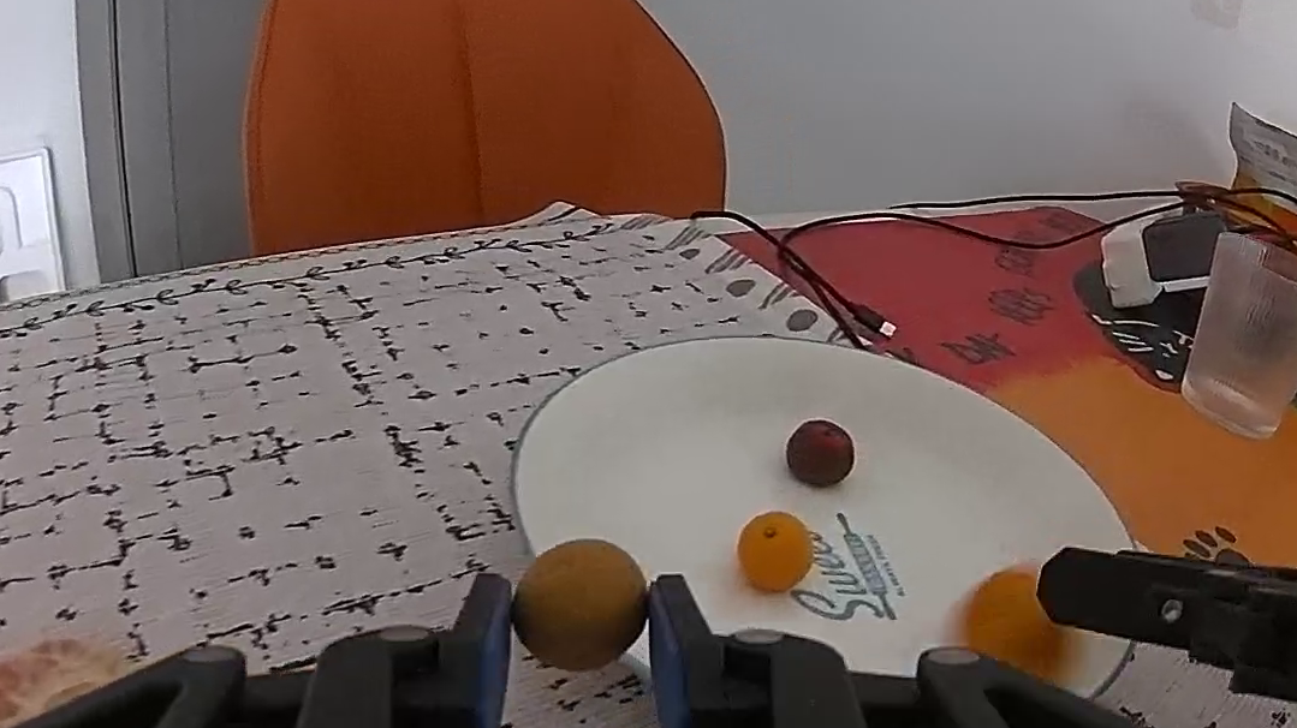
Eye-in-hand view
Input: Which side of the peeled citrus would I tap, right or left as seen in the image, to move it closer to the round brown fruit at (577, 606)?
Output: Left.
Input: If the small orange fruit at (774, 550) slid into the peeled citrus, which way would the peeled citrus get knocked from the camera's view, right or left?
Output: Left.
Input: Suppose a radar at the camera lens pinged once. Would the echo off the round brown fruit at (577, 606) arrive before the echo off the dark red fruit at (820, 449)?
Output: Yes.
Input: Moving straight from the camera at a steady speed, which of the dark red fruit at (820, 449) or the peeled citrus would be reached sooner?
Output: The peeled citrus.
